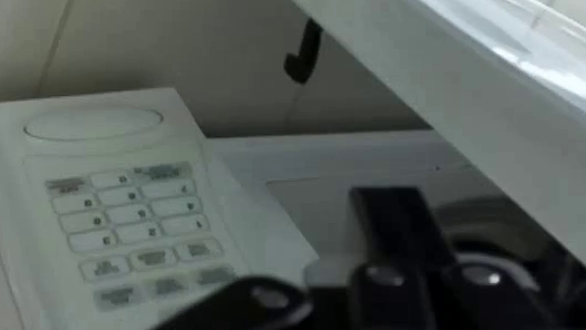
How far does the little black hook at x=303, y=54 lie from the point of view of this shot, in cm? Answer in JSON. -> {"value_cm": 43.9}
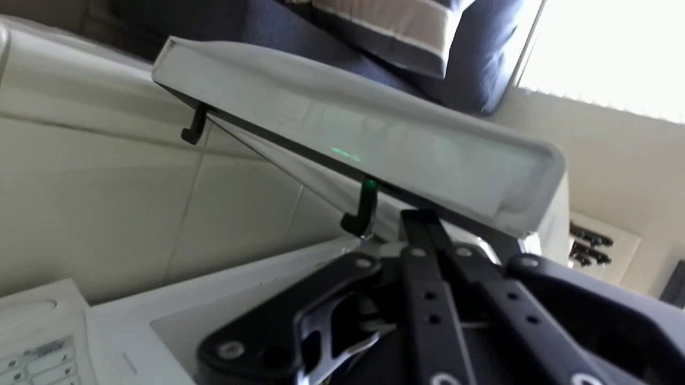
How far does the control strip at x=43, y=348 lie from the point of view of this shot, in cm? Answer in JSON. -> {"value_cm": 24.8}
